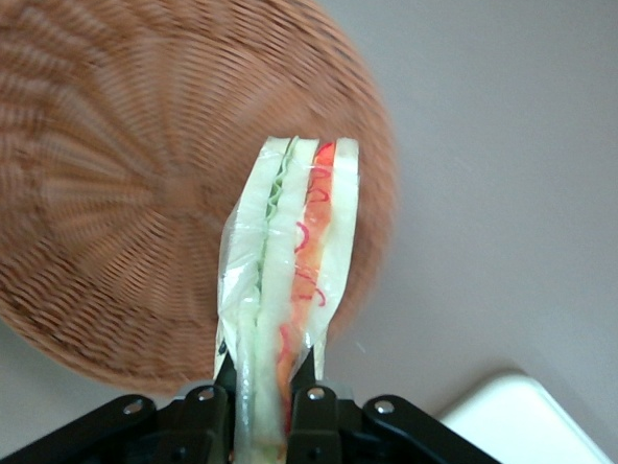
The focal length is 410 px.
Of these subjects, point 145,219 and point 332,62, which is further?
point 145,219

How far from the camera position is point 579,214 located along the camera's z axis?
321 mm

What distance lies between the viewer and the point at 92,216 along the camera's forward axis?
30.2cm

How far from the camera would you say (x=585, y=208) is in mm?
320

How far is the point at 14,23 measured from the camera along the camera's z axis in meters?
0.24

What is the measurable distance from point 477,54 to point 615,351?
28.1 centimetres

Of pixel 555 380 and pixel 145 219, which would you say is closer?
pixel 145 219

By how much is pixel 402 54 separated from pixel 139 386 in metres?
0.30

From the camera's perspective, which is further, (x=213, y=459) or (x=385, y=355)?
(x=385, y=355)

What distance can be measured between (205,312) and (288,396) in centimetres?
21.2

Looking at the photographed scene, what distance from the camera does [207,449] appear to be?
87 millimetres

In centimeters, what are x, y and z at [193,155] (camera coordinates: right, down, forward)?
(-8.4, -5.6, 29.4)

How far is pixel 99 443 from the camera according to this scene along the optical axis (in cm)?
9.5

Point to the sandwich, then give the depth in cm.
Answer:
[289, 258], 13.5 cm

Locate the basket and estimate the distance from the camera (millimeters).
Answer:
(101, 186), 297 millimeters

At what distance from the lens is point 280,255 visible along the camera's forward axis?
0.14 meters

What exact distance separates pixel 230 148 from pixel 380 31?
13.4cm

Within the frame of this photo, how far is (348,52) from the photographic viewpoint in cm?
23.6

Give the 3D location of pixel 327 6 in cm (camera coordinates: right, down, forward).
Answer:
(1.3, -15.5, 27.8)

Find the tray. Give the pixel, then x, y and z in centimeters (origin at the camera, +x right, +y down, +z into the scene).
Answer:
(530, 424), at (20.2, 17.6, 37.0)
